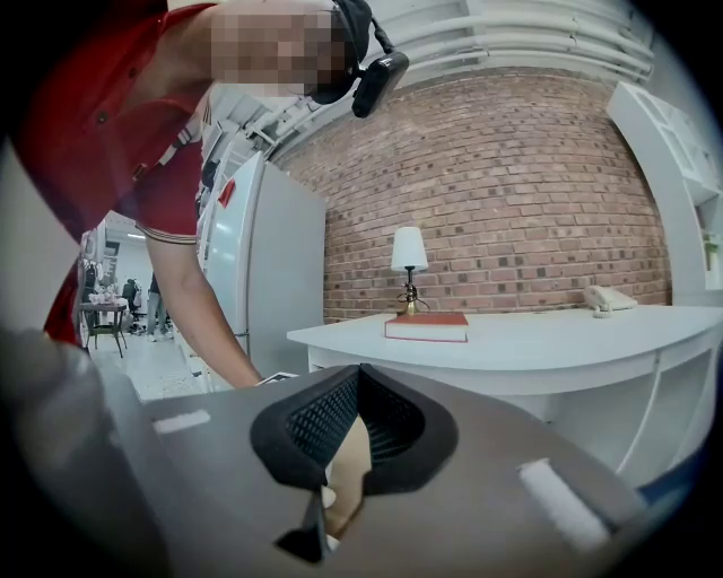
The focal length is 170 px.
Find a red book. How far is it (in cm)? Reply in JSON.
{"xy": [447, 327], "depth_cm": 30.7}
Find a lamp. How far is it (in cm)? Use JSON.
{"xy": [408, 255], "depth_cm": 68.0}
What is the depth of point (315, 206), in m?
1.02
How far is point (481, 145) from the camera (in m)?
0.69
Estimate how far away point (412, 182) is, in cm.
89.0
